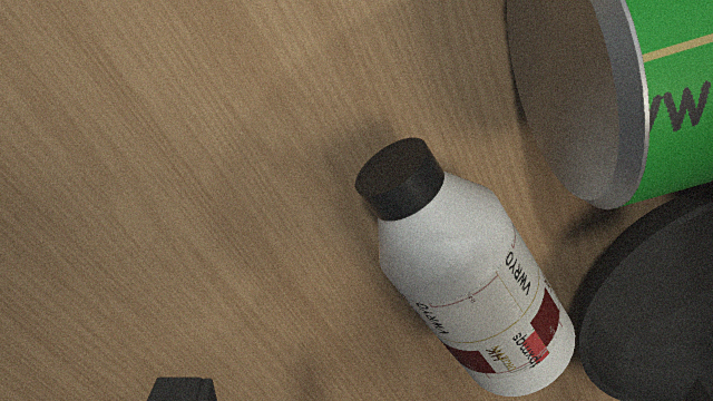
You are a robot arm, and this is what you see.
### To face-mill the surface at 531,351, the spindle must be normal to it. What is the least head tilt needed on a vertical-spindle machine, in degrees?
15°.

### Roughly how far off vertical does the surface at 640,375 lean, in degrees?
32°.

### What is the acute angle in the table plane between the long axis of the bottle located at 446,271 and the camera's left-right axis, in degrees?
57°.

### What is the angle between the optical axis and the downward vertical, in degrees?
32°.

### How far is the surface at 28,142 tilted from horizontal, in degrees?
0°.

